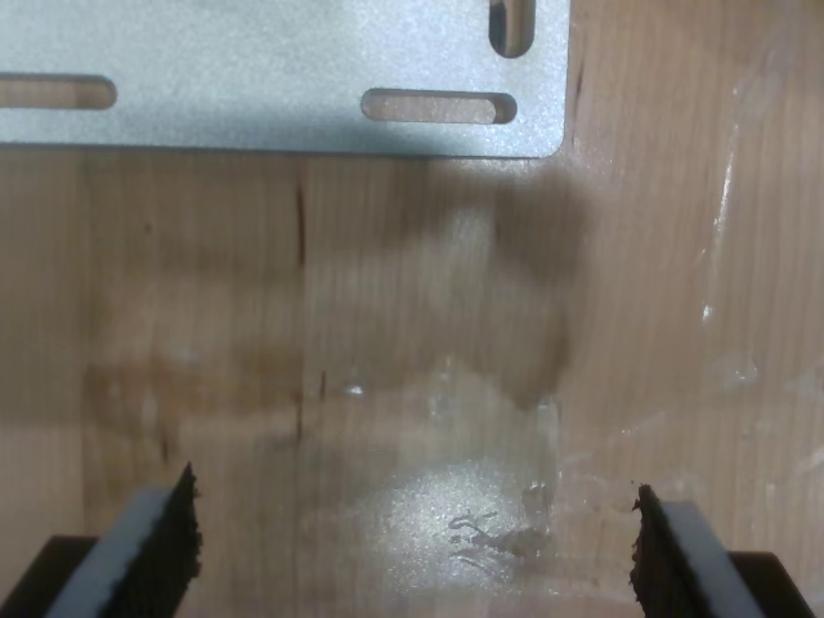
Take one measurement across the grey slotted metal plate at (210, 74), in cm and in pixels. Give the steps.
Actual size: about 8.7 cm
Edge pixels: (106, 78), (565, 78)
Size in pixels = 565 - 106 = 459 px
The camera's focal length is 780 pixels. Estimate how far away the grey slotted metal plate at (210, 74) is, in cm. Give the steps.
Distance from the camera = focal length * actual size / size in pixels = 780 * 8.7 / 459 = 14.8 cm
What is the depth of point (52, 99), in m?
0.146
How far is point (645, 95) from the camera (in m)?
0.166
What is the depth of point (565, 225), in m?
0.168
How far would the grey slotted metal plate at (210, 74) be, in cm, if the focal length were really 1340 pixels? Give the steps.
Distance from the camera = focal length * actual size / size in pixels = 1340 * 8.7 / 459 = 25.4 cm
